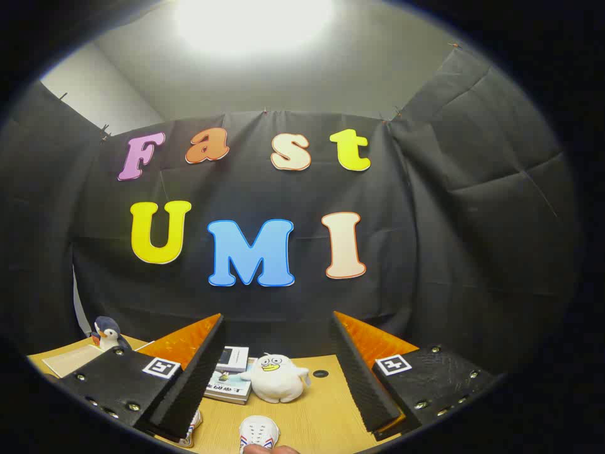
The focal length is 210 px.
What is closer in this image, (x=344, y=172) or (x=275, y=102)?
(x=344, y=172)

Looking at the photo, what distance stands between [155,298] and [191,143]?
0.951 metres

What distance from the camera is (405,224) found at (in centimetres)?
86.8

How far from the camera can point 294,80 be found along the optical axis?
155.9cm

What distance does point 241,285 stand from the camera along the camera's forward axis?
2.642ft

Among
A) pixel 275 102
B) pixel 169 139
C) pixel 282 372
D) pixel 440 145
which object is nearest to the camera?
pixel 282 372

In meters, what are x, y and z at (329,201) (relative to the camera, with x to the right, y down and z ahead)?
(0.124, -0.131, 0.915)

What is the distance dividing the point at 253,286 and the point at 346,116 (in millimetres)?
1157

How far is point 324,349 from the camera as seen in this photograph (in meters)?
0.769

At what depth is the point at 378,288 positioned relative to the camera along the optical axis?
84.2cm

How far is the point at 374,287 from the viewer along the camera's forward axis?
84.2cm

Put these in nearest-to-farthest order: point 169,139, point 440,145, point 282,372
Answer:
point 282,372 → point 440,145 → point 169,139

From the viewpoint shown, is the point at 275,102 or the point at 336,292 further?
the point at 275,102

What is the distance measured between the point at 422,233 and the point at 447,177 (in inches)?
12.02

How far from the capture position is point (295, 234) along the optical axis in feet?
2.858

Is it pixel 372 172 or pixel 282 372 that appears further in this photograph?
pixel 372 172

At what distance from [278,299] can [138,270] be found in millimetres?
703

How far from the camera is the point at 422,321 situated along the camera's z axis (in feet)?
2.289

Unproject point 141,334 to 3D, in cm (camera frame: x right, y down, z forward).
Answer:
(-80.2, 63.1, 67.2)

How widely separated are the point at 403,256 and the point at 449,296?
11.94 inches

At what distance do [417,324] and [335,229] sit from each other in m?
0.627

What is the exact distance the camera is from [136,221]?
0.803 m

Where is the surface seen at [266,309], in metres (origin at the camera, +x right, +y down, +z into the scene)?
(-0.142, 0.395, 0.794)
